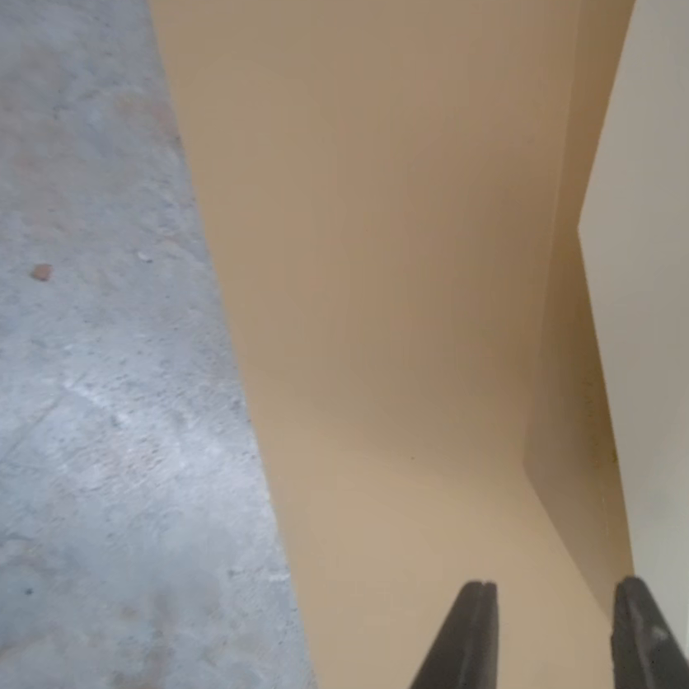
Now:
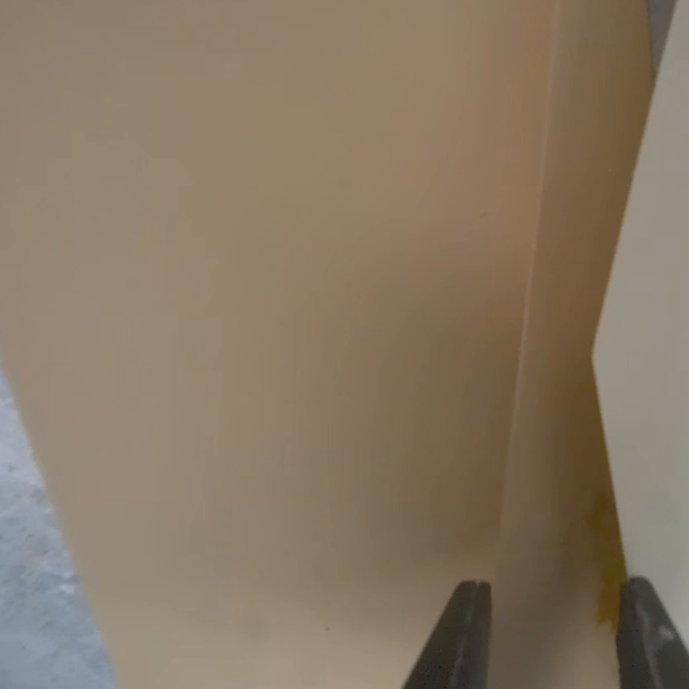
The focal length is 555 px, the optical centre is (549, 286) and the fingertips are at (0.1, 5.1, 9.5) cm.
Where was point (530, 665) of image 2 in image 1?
[573, 510]
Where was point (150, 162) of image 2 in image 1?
[306, 100]
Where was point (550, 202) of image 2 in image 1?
[579, 131]
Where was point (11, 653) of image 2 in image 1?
[196, 451]
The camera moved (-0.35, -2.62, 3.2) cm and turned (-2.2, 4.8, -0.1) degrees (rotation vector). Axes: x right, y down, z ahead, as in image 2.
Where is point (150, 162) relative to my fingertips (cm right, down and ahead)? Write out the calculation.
In image 1: (306, 100)
Lens distortion: small, but non-square pixels can throw off triangulation
Depth: about 8.6 cm
Right of the camera = (x - centre x) * depth / focal length = (150 - 549) * 8.6 / 555 = -6.2 cm
Down from the camera = (y - centre y) * depth / focal length = (162 - 286) * 8.6 / 555 = -1.9 cm
From the fingertips = (right, down, depth) - fingertips = (-6.2, -1.9, 8.6) - (0.1, 5.1, 9.5) = (-6.3, -7.0, -0.9) cm
Would closing now pinch that exact spot? no
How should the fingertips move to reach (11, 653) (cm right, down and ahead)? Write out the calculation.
In image 1: (196, 451)
Lens distortion: small
Corrected for the turn = (196, 451) rotated by (2.2, -4.8, 0.1) degrees = (131, 436)
Shift in y = 436 - 653 = -217 px
Pixels from centre = 436 - 286 = 150 px
Depth = (focal length * move down - pixels from centre * move ahead) / shift = (555 * (-2.62) - 150 * 3.2) / (-217) = (-1454.1 - 480) / (-217) = -1934.1 / (-217) = 8.9 cm
Right of the camera: about -8.7 cm
Down from the camera: about 5.5 cm
From the fingertips = (right, down, depth) - fingertips = (-8.7, 5.5, 8.9) - (0.1, 5.1, 9.5) = (-8.8, 0.4, -0.6) cm
Would closing now pinch that exact spot? no
